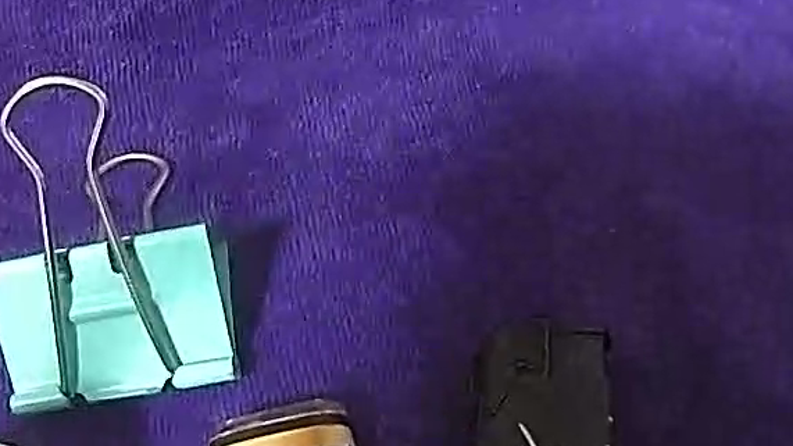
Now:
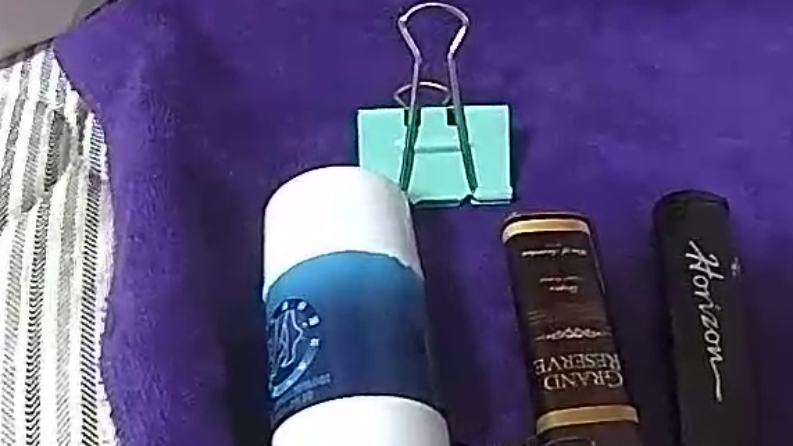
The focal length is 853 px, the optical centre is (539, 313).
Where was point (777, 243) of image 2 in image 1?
[695, 389]
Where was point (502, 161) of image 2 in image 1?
[211, 318]
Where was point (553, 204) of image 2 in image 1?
[304, 384]
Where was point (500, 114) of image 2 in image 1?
[196, 241]
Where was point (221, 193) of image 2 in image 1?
out of view
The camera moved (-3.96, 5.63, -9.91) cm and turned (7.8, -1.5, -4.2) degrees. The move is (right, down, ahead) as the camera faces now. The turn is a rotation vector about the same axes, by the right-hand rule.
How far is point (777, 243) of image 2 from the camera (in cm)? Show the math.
Same point in image 1: (695, 389)
Lens distortion: small
Without the rotation = (695, 389) rotated by (-7.8, 1.5, 4.2) degrees = (712, 521)
Disparity in y = 521 - 243 = 278 px
Pixels from centre = 521 - 313 = 208 px
Depth = (focal length × move down - pixels from centre × move ahead) / disparity = (853 × 5.63 - 208 × (-9.91)) / 278 = (4802.39 - (-2061.28)) / 278 = 6863.67 / 278 = 24.7 cm
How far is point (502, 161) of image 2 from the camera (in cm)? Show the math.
Same point in image 1: (211, 318)
Lens distortion: too large to triangulate
Depth ≈ 23.0 cm
